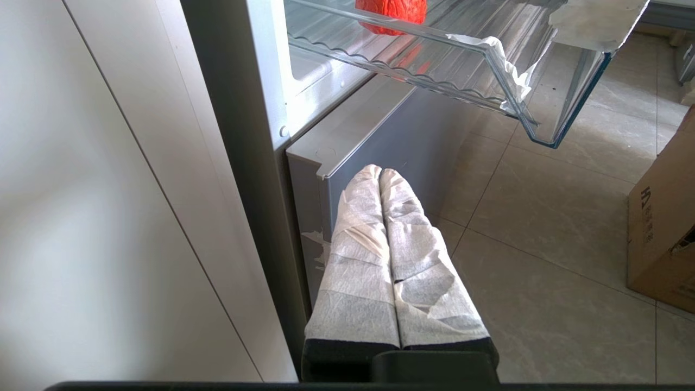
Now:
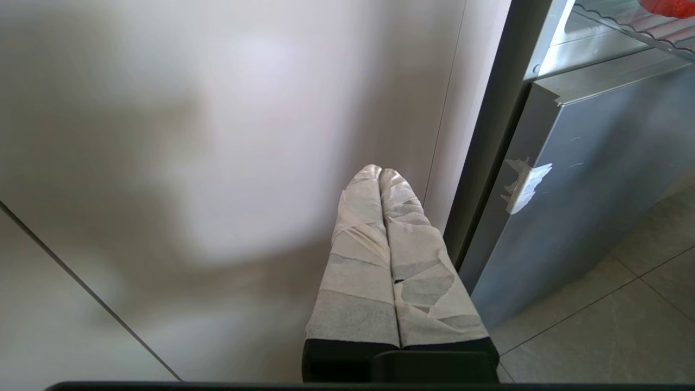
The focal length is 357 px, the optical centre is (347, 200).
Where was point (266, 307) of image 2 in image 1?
out of view
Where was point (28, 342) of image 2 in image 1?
out of view
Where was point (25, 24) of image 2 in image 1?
out of view
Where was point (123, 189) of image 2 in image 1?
out of view
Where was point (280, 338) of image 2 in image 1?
out of view
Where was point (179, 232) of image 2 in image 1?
out of view
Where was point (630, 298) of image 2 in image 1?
[542, 271]
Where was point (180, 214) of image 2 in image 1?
out of view
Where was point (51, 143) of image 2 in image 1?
out of view
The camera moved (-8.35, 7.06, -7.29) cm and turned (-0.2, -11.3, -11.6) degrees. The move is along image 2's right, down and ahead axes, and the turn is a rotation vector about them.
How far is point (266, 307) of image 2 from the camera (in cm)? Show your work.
Same point in image 1: out of view, so can't triangulate
Estimated depth ≈ 55.1 cm
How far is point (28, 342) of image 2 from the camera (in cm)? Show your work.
Same point in image 1: out of view, so can't triangulate
Estimated depth ≈ 38.4 cm
